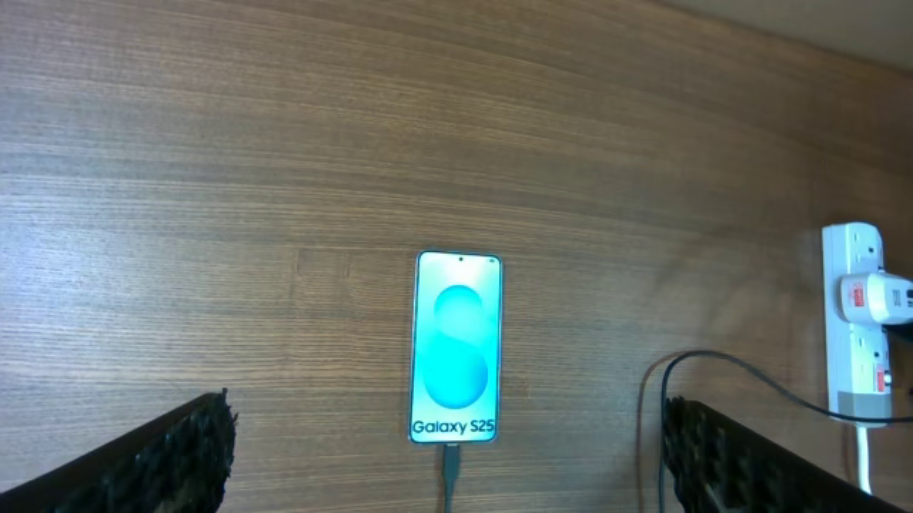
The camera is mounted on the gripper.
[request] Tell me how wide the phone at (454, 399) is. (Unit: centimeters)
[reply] Around 7.0 centimeters, I'd say.
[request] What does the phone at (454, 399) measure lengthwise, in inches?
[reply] Probably 5.7 inches.
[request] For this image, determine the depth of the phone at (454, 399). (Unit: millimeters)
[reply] Around 355 millimeters.
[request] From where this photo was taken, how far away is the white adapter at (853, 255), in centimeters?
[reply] The depth is 47.4 centimeters.
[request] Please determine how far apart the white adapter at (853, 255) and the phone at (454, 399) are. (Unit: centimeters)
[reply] Around 44.4 centimeters.
